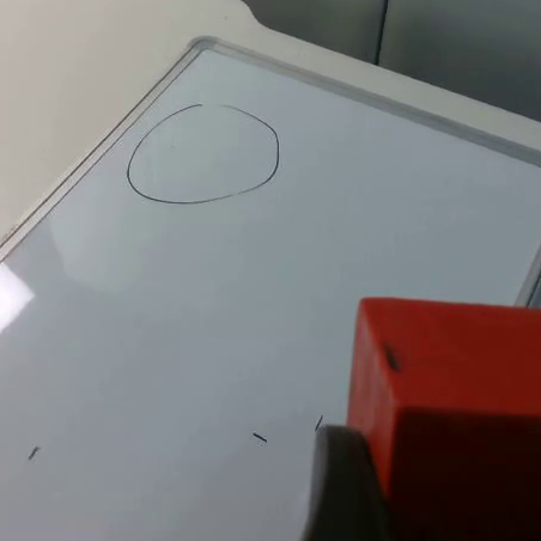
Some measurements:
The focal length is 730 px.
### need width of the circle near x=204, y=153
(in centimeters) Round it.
around 13 centimeters

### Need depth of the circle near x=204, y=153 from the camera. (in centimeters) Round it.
around 64 centimeters

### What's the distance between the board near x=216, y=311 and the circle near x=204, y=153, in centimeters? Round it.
around 17 centimeters

